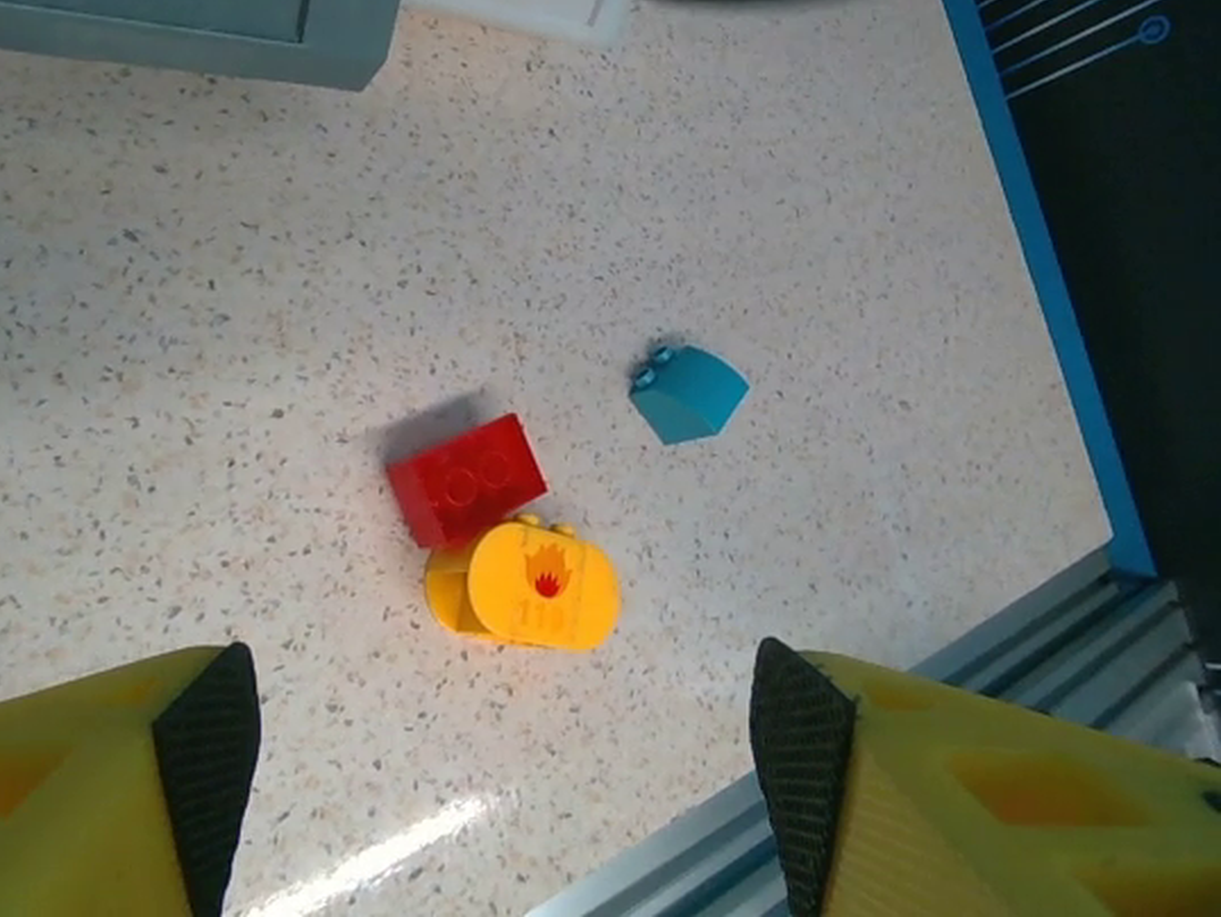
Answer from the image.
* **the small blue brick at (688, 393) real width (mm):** 44
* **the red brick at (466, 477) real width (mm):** 35
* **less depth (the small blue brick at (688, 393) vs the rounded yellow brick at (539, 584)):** rounded yellow brick
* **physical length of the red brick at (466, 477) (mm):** 51
